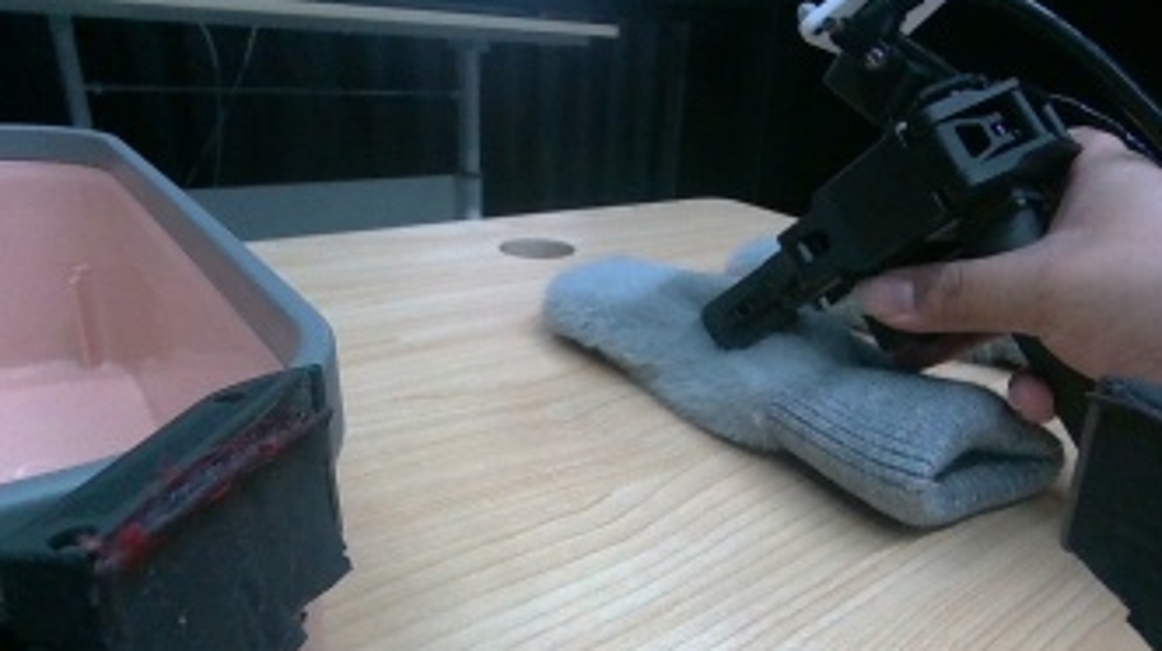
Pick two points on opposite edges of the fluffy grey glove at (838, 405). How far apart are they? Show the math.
Real size: about 21.2 cm
Edges: (562, 276), (1031, 496)
Size in pixels = sqrt((1031 - 562)^2 + (496 - 276)^2) = 518 px
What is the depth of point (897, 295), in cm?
24.7
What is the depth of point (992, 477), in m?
0.238
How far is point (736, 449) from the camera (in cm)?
27.5
